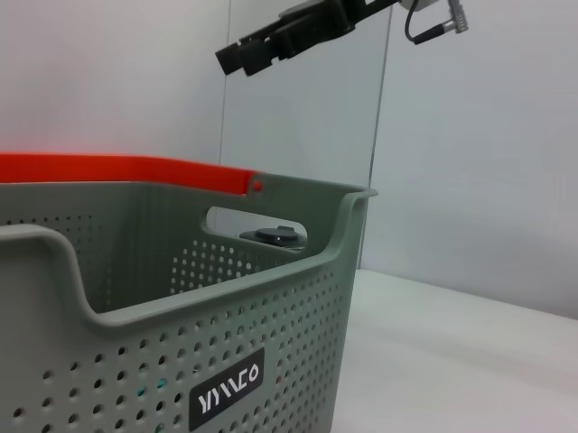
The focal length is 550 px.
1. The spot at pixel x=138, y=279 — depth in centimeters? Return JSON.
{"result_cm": 52.1}
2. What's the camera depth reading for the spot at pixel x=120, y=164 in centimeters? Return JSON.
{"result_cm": 49.9}
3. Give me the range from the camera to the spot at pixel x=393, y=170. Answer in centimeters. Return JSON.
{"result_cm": 91.6}
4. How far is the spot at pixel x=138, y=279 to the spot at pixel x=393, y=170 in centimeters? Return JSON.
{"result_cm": 52.8}
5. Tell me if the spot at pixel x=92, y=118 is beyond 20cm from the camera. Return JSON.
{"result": true}
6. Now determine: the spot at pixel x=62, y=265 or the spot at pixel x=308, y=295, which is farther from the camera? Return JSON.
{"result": "spot at pixel x=308, y=295"}
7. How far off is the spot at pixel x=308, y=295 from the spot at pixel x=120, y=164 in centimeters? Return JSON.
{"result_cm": 25.1}
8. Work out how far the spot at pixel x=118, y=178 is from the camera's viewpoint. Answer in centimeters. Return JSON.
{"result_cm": 49.9}
